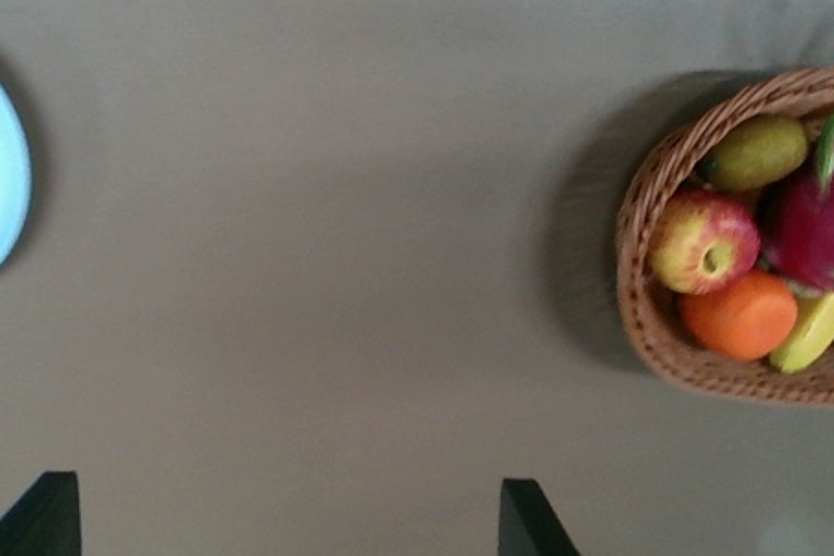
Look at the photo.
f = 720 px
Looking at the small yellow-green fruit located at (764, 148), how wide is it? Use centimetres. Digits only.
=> 4.3
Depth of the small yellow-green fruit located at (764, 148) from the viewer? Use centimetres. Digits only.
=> 46.1
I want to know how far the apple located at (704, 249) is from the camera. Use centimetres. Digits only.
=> 47.3
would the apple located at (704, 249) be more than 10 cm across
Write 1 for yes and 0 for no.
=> 0
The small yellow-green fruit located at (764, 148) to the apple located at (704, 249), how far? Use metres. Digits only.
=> 0.075
